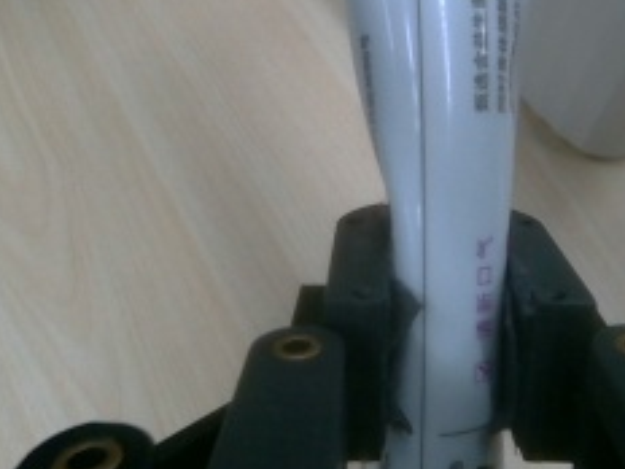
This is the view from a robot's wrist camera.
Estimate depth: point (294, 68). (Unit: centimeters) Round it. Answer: approx. 24 centimeters
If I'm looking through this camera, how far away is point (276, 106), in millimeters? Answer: approx. 232 millimeters
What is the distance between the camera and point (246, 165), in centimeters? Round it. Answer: approx. 22 centimeters
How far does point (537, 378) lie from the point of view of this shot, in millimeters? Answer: approx. 76 millimeters
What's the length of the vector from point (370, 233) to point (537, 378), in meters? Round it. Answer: approx. 0.03 meters
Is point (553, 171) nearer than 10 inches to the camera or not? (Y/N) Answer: Y
